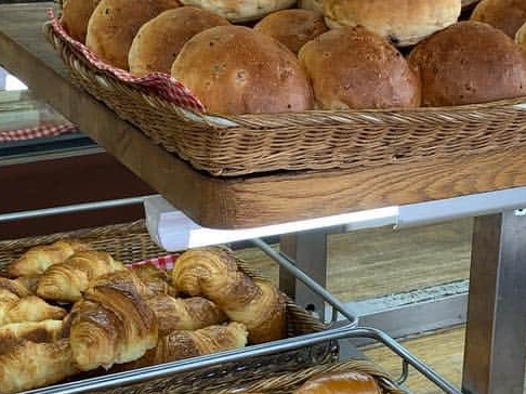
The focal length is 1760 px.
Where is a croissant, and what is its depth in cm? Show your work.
Location: (232, 291)
Endpoints: (181, 255), (285, 327)
Size in the image = √((285 - 181)² + (327 - 255)²) = 126 px
Real size ≈ 12.8 cm
Distance from the camera = focal length · real size / size in the image = 1760 · 12.8 / 126 = 178.8 cm
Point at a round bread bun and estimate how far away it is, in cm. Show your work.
Location: (241, 73)
Endpoints: (176, 56), (312, 91)
Size in the image = √((312 - 176)² + (91 - 56)²) = 140 px
Real size ≈ 10.5 cm
Distance from the camera = focal length · real size / size in the image = 1760 · 10.5 / 140 = 132.0 cm
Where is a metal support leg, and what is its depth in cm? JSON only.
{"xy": [499, 311], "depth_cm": 156.1}
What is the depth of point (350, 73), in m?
1.345
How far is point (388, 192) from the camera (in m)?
1.359
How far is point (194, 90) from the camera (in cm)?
131.7
